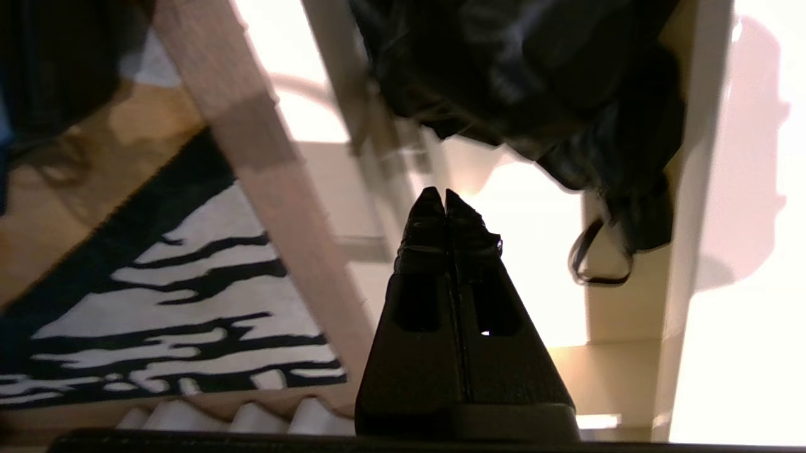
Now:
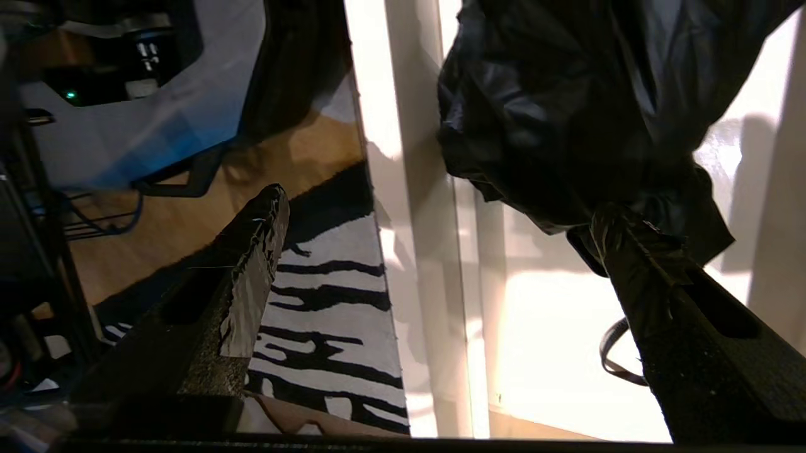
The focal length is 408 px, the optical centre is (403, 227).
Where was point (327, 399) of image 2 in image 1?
[254, 377]
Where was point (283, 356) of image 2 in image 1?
[194, 351]
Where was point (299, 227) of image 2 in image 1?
[158, 216]
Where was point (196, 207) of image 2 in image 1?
[18, 225]
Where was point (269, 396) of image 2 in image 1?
[193, 393]
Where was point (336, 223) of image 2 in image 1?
[199, 201]
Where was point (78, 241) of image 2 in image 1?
out of view
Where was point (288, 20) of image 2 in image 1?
out of view
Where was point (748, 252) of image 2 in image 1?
hidden
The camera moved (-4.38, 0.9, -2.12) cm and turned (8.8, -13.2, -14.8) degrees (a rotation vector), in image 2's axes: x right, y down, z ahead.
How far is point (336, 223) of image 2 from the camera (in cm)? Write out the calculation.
Same point in image 1: (199, 201)
Lens distortion: small
Corrected for the turn = (199, 201) rotated by (-8.8, 13.2, 14.8) degrees = (310, 227)
Shift in x = 310 - 336 = -26 px
Pixels from centre = 310 - 403 = -93 px
Depth = (focal length · move right - pixels from centre · move ahead) / shift = (408 · (-4.38) - (-93) · (-2.12)) / (-26) = (-1787.04 - 197.16) / (-26) = -1984.2 / (-26) = 76.3 cm
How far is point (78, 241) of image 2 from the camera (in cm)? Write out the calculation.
Same point in image 1: out of view, so can't triangulate
Depth ≈ 122.5 cm
